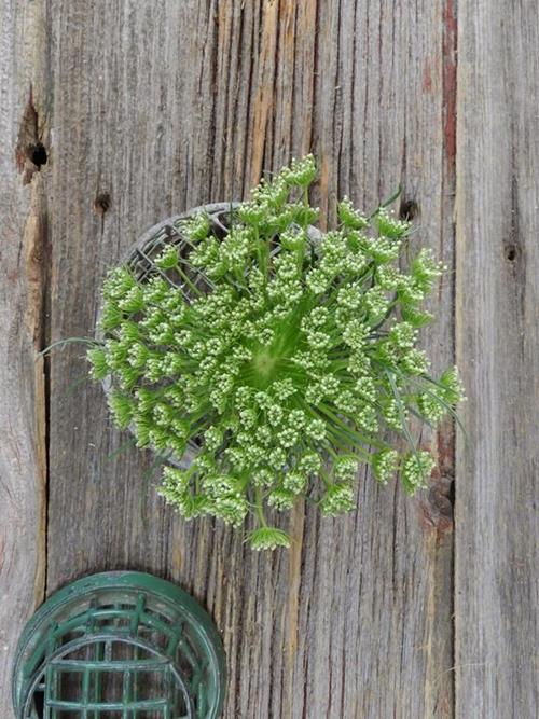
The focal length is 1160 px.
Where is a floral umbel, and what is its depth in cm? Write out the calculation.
Location: (276, 357)
Edges: (118, 425), (441, 273)
Apparent span = √((441 - 118)² + (425 - 273)²) = 357 px
Actual span ≈ 11.5 cm
Distance from the camera = focal length · actual span / apparent span = 1160 · 11.5 / 357 = 37.4 cm
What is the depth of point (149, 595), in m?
0.434
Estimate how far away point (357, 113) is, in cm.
45.2
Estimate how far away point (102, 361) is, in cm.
38.7
